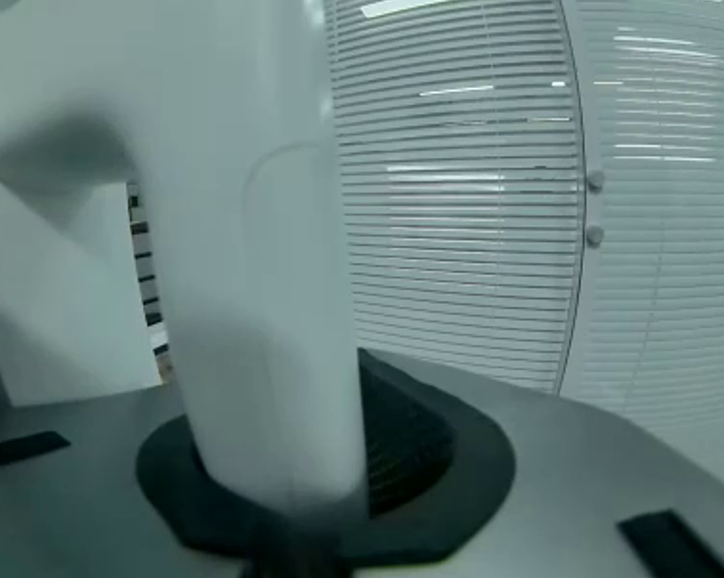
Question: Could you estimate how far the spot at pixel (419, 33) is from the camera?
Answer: about 46.4 cm

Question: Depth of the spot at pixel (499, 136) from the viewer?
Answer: about 49.1 cm

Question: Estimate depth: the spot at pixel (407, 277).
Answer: about 65.8 cm

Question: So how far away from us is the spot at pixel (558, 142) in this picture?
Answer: about 45.3 cm

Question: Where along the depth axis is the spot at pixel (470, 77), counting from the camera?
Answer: about 46.6 cm

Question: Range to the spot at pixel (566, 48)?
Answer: about 37.5 cm

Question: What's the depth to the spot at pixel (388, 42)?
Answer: about 49.3 cm

